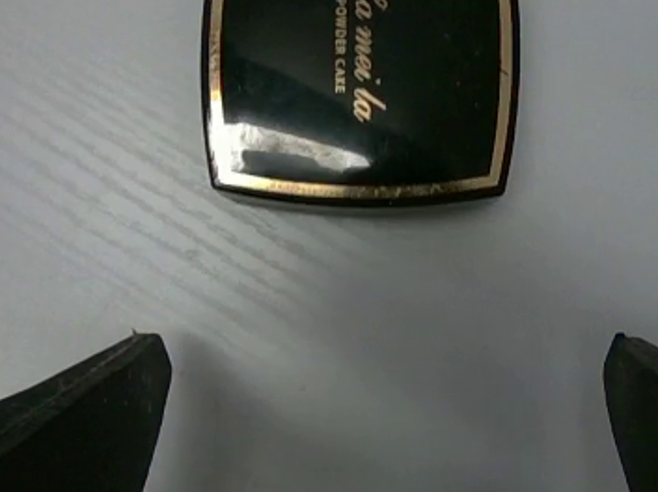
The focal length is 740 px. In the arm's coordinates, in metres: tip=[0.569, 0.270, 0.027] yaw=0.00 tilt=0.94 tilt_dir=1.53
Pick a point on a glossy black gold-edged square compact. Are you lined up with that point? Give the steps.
Glossy black gold-edged square compact: pixel (360, 49)
Going straight down, the gripper lands at: (378, 345)
Error right in the picture ~ -0.004 m
Error up in the picture ~ 0.061 m
Picture right, in the arm's axes = (cos(yaw), sin(yaw)) = (cos(0.00), sin(0.00)) = (1.000, 0.000)
Picture up, in the arm's axes = (-sin(yaw), cos(yaw)) = (0.000, 1.000)
Move = error right * picture right + error up * picture up = -0.004 * (1.000, 0.000) + 0.061 * (0.000, 1.000) = (-0.004, 0.061) m
Goal = tip + move = (0.569, 0.270) + (-0.004, 0.061) = (0.565, 0.331) m
Length of the move = sqrt((-0.004)**2 + 0.061**2) = 0.061 m
Lined up (within 0.02 m)? 0.061 >= 0.02, so no
